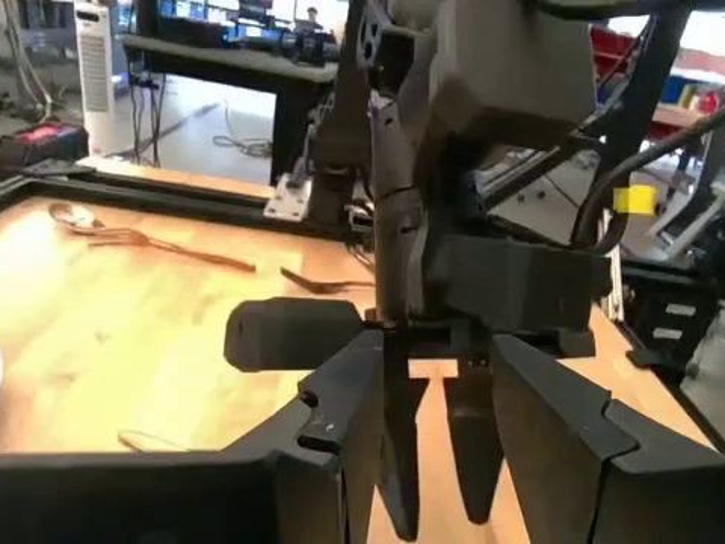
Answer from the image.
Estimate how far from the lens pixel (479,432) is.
23.7cm from the camera.

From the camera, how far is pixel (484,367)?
23.0cm or so.

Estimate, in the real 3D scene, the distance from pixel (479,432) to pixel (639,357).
I get 35.2cm.

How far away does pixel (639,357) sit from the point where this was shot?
That's 49.6cm.

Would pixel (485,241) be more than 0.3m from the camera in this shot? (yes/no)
no

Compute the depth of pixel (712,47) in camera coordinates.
Looks like 346.2cm.

